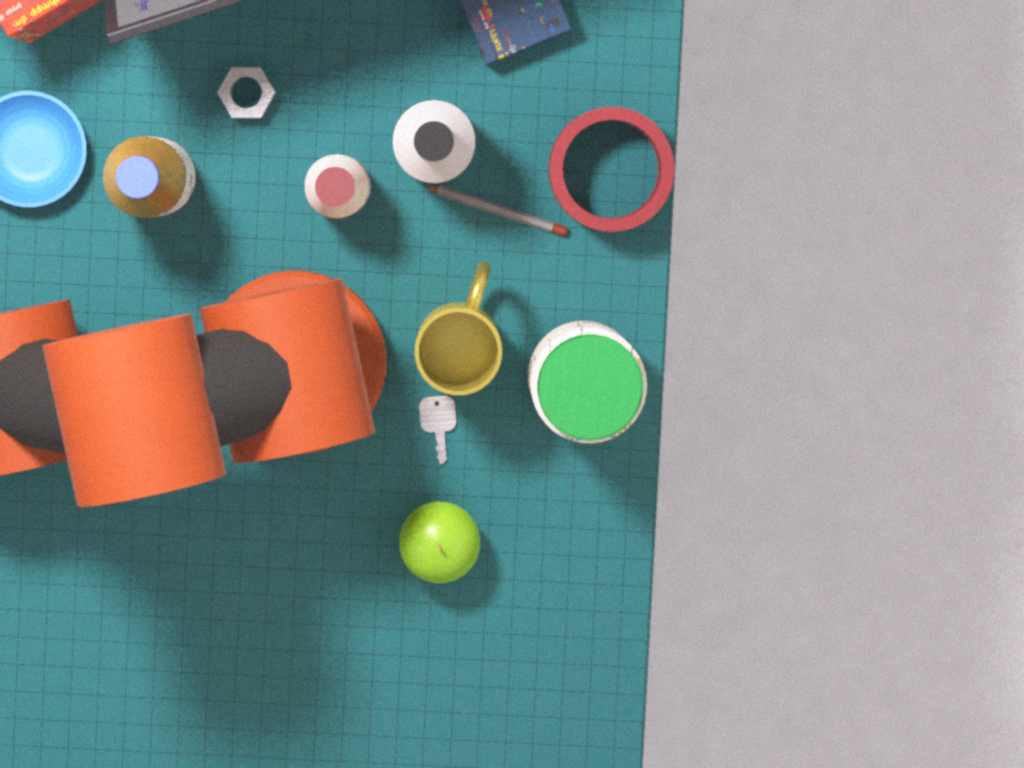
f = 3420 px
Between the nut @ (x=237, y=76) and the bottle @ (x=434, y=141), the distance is 20 centimeters.
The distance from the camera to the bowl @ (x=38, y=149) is 265 centimeters.
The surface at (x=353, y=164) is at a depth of 258 centimeters.
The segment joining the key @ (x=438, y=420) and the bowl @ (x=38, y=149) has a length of 37 centimeters.
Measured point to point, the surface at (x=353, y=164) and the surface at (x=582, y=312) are 22 centimeters apart.
